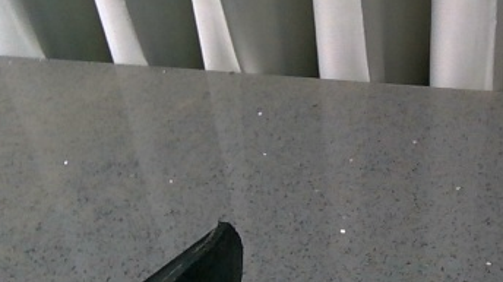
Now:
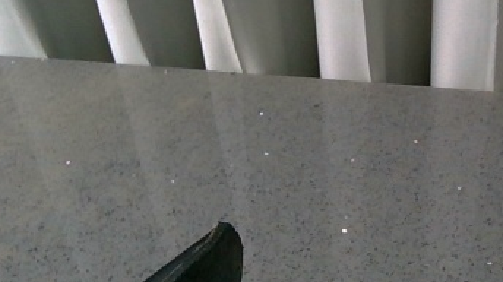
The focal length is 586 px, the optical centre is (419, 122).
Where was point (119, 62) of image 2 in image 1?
[117, 62]
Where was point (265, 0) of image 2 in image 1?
[263, 0]
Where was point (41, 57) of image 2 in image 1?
[39, 57]
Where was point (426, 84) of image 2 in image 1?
[425, 83]
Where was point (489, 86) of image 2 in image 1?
[488, 86]
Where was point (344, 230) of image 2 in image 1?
[342, 230]
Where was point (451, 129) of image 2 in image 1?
[449, 129]
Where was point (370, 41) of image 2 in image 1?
[369, 41]
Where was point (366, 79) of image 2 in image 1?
[364, 79]
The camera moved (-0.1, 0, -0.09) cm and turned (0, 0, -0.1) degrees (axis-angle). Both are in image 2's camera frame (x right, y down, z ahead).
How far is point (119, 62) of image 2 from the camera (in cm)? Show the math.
Match in image 1: (117, 62)
Lens distortion: small
With the camera's turn undone = (117, 62) rotated by (0, 0, 0.1) degrees = (117, 61)
Shift in x = 117 - 119 = -2 px, too small to triangulate
Depth by eye ≈ 70.5 cm
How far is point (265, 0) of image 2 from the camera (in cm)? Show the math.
Match in image 1: (263, 0)
Lens distortion: small
With the camera's turn undone = (263, 0) rotated by (0, 0, 0.1) degrees = (263, 0)
Shift in x = 263 - 265 = -2 px, too small to triangulate
Depth by eye ≈ 65.2 cm
